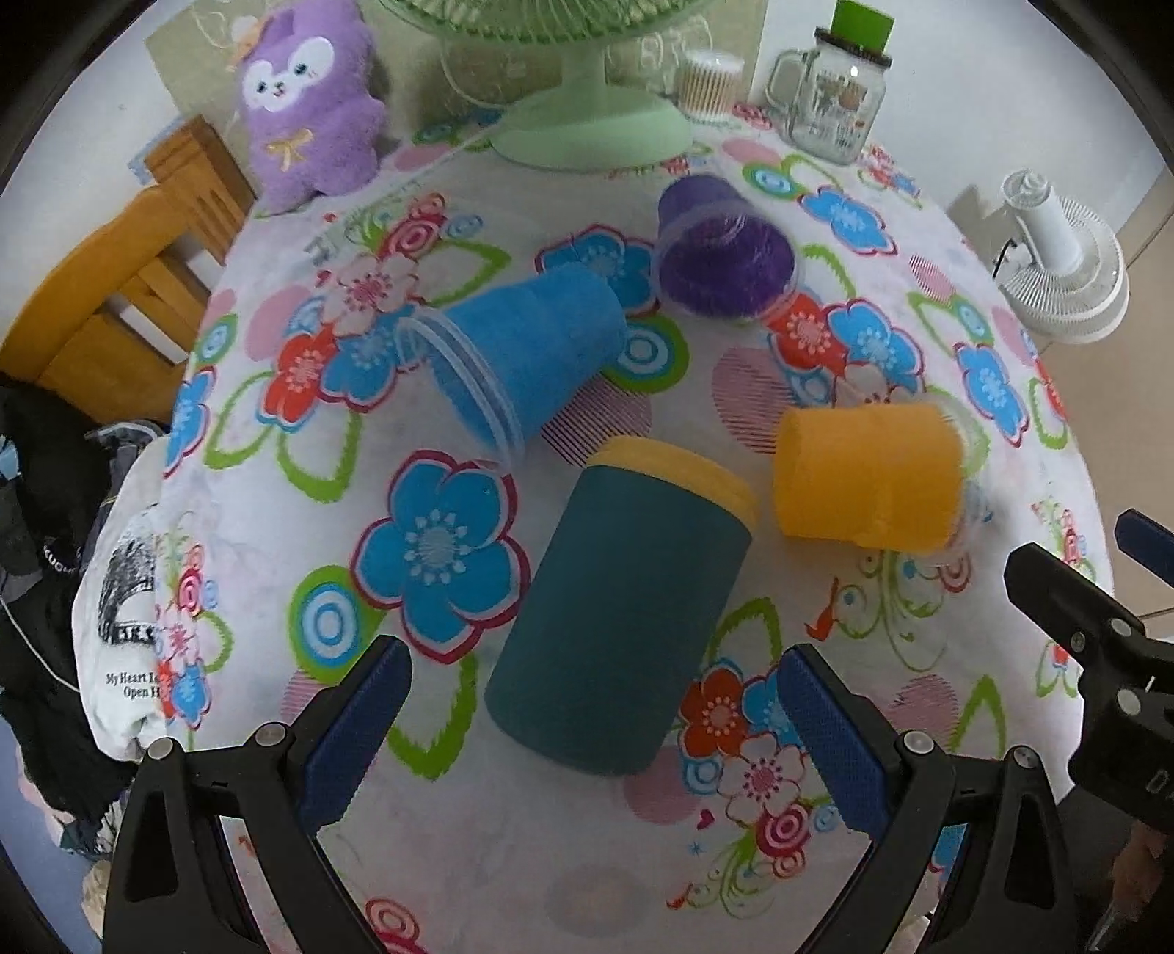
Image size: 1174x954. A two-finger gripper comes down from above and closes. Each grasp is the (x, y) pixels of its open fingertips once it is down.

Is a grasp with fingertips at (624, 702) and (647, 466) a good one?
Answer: No

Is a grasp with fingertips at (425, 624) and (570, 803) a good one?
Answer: No

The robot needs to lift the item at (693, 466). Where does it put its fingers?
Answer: [[513, 564], [729, 656]]

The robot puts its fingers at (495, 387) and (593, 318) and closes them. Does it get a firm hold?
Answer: No

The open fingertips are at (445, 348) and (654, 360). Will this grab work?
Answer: No

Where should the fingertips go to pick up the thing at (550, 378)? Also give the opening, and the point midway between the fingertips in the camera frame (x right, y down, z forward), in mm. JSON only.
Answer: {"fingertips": [[459, 415], [619, 294]], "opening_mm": 90, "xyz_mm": [-20, -68, 179]}

